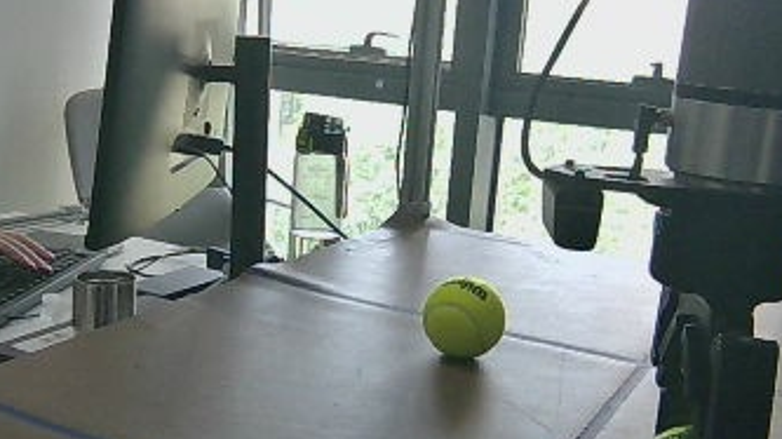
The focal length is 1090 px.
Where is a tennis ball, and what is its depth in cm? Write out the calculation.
Position in the image: (463, 306)
Endpoints: (423, 318), (503, 318)
Size in the image = 503 - 423 = 80 px
Real size ≈ 6.3 cm
Distance from the camera = focal length · real size / size in the image = 1090 · 6.3 / 80 = 85.8 cm
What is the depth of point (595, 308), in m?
1.071
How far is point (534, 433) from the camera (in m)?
0.749
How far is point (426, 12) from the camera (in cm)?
133.6
